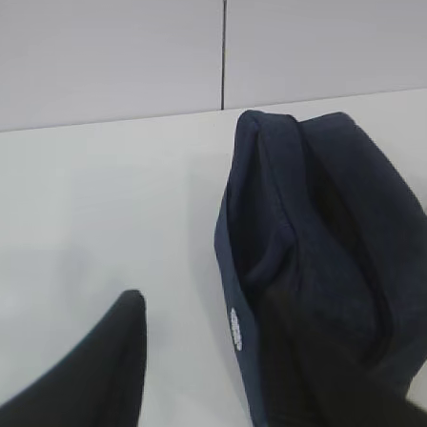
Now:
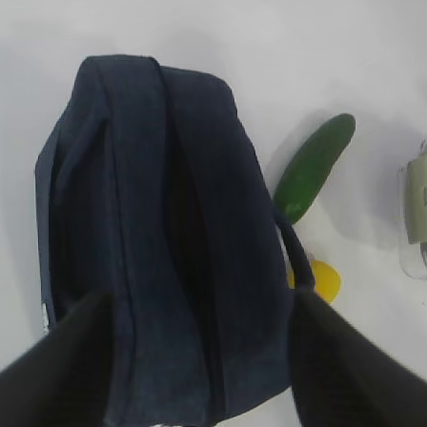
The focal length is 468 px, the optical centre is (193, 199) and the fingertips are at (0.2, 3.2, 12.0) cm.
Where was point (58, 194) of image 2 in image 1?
[233, 213]
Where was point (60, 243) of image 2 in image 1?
[238, 240]
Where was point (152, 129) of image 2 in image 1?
[291, 143]
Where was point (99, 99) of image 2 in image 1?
[251, 124]
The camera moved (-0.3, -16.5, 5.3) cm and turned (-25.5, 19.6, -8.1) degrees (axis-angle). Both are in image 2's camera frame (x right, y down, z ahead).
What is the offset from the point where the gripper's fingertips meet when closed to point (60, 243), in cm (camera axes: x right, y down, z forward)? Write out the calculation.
In image 1: (238, 240)
Lens distortion: small
Corrected for the turn = (238, 240) rotated by (25.5, -19.6, 8.1) degrees = (80, 15)
Parallax in y = 15 - 243 = -228 px
Pixels from centre = 15 - 199 = -184 px
Depth = (focal length * move down - pixels from centre * move ahead) / parallax = (468 * (-16.5) - (-184) * 5.3) / (-228) = (-7722 - (-975.2)) / (-228) = -6746.8 / (-228) = 29.6 cm
Right of the camera = (x - centre x) * depth / focal length = (60 - 193) * 29.6 / 468 = -8.4 cm
Down from the camera = (y - centre y) * depth / focal length = (243 - 199) * 29.6 / 468 = 2.8 cm
Offset = (right, down, depth) - fingertips = (-8.4, 2.8, 29.6) - (0.2, 3.2, 12.0) = (-8.6, -0.4, 17.6) cm
Would closing now pinch that exact spot? no
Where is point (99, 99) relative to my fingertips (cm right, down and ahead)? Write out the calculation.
In image 1: (251, 124)
Lens distortion: small
Corrected for the turn = (251, 124) rotated by (25.5, -19.6, 8.1) degrees = (112, -129)
Parallax in y = -129 - 99 = -228 px
Pixels from centre = -129 - 199 = -328 px
Depth = (focal length * move down - pixels from centre * move ahead) / parallax = (468 * (-16.5) - (-328) * 5.3) / (-228) = (-7722 - (-1738.4)) / (-228) = -5983.6 / (-228) = 26.2 cm
Right of the camera = (x - centre x) * depth / focal length = (99 - 193) * 26.2 / 468 = -5.3 cm
Down from the camera = (y - centre y) * depth / focal length = (99 - 199) * 26.2 / 468 = -5.6 cm
Offset = (right, down, depth) - fingertips = (-5.3, -5.6, 26.2) - (0.2, 3.2, 12.0) = (-5.5, -8.8, 14.2) cm
Would closing now pinch that exact spot? no
